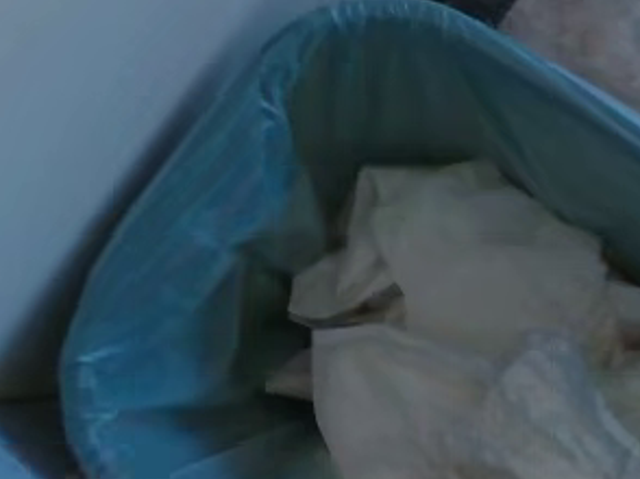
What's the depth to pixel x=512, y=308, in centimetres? 54.8
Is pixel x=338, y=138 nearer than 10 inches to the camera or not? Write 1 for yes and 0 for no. 0
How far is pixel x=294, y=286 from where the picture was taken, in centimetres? 57.6
